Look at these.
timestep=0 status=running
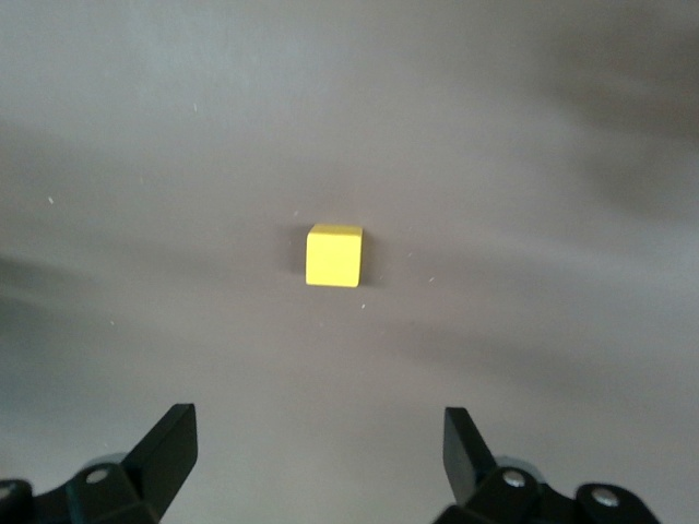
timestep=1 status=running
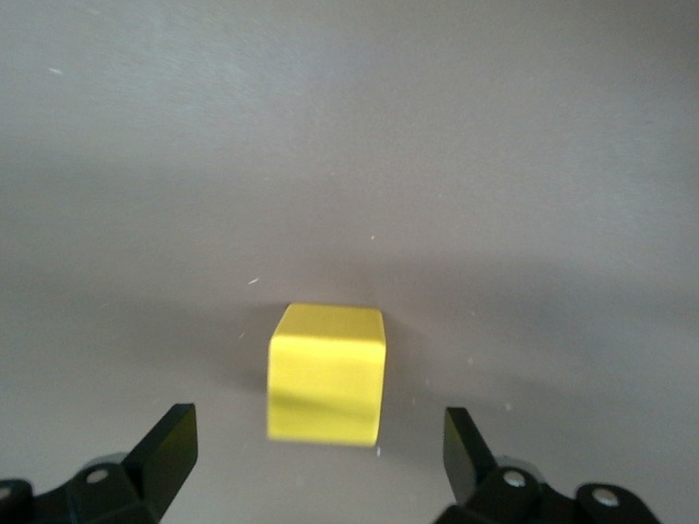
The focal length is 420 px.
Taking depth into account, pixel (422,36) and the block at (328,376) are 161 mm apart.
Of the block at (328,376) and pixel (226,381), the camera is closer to the block at (328,376).
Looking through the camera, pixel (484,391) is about 233 mm away.
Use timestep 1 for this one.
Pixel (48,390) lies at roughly 243 mm from the camera.
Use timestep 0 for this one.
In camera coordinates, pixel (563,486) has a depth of 498 mm.
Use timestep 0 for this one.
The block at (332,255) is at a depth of 388 mm.
